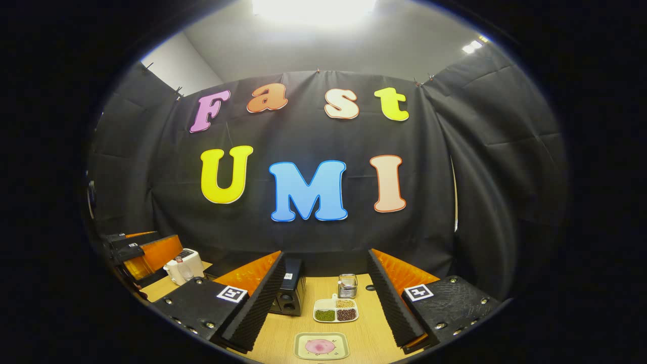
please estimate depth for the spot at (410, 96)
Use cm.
81.4 cm
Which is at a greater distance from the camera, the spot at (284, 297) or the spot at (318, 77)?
the spot at (318, 77)
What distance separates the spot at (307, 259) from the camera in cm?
68.3 cm
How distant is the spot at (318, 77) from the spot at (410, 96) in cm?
61.8 cm
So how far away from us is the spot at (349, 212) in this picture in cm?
71.2 cm
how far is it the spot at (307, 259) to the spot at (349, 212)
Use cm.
32.1 cm
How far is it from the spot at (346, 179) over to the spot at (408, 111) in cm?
63.8 cm
